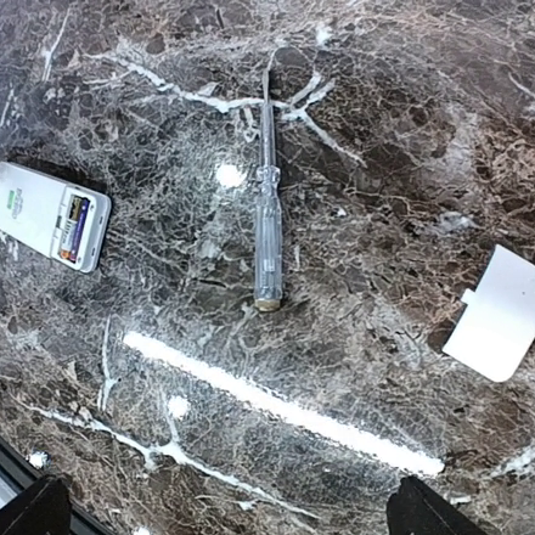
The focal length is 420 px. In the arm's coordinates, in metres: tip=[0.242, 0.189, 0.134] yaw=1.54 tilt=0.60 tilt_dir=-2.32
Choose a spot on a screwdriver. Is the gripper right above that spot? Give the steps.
Screwdriver: pixel (269, 274)
Where the gripper would land: (344, 380)
Gap right in the picture ≈ -0.037 m
Gap up in the picture ≈ 0.053 m
Picture right, in the arm's axes = (cos(yaw), sin(yaw)) = (cos(1.54), sin(1.54)) = (0.031, 1.000)
Picture up, in the arm's axes = (-sin(yaw), cos(yaw)) = (-1.000, 0.031)
Move = gap right · picture right + gap up · picture up = -0.037 · (0.031, 1.000) + 0.053 · (-1.000, 0.031) = (-0.054, -0.035) m
Goal = tip + move = (0.242, 0.189) + (-0.054, -0.035) = (0.188, 0.154) m
Distance to move = √((-0.054)² + (-0.035)²) = 0.064 m
Lined up (within 0.02 m)? 0.064 ≥ 0.02, so no
